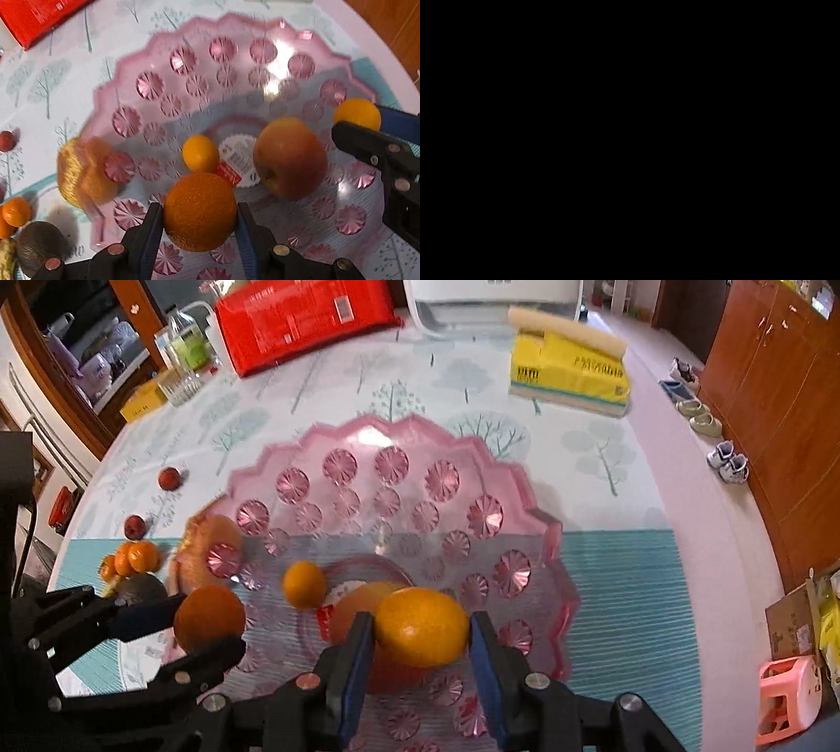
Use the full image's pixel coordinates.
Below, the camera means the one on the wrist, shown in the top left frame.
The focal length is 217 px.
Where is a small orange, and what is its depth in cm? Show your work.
Pixel: (201, 152)
Edges: (181, 152), (219, 155)
Size in the image = √((219 − 181)² + (155 − 152)²) = 38 px
Physical size ≈ 3.3 cm
Depth = focal length × physical size / size in the image = 217 × 3.3 / 38 = 18.8 cm
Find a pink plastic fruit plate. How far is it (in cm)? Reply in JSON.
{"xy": [232, 57], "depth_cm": 21.0}
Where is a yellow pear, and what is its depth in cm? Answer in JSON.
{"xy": [80, 173], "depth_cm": 15.3}
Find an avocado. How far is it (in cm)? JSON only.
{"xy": [39, 247], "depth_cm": 15.9}
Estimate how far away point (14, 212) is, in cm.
18.6
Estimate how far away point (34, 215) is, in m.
0.22
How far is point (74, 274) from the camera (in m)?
0.06
